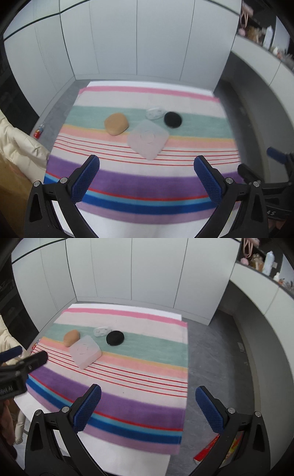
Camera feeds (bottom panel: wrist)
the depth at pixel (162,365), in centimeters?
29.3 cm or so.

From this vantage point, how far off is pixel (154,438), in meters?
0.188 m from the camera.

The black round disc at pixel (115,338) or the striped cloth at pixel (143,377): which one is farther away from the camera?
The black round disc, it's more distant.

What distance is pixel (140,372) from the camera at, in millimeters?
Around 276 mm.

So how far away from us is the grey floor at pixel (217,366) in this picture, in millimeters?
834 mm.

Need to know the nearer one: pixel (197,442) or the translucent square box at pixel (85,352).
That's the translucent square box at pixel (85,352).

